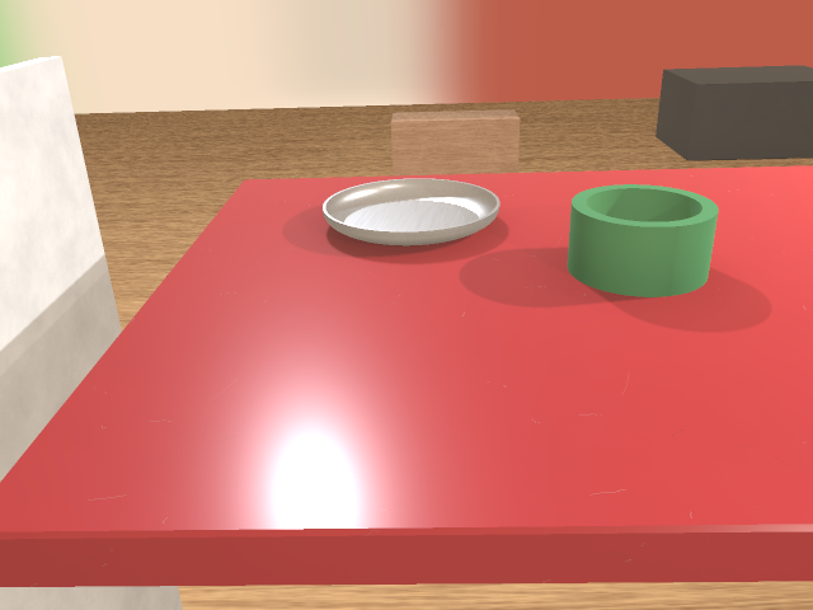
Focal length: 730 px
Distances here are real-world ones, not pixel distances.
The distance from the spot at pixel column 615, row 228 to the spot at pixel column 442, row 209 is 0.21 m.
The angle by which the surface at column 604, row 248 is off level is 90 deg.
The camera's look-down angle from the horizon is 25 deg.
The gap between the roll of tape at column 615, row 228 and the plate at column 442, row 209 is 0.07 m.
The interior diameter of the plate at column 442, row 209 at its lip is 0.14 m.
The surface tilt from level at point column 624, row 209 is 90 deg.
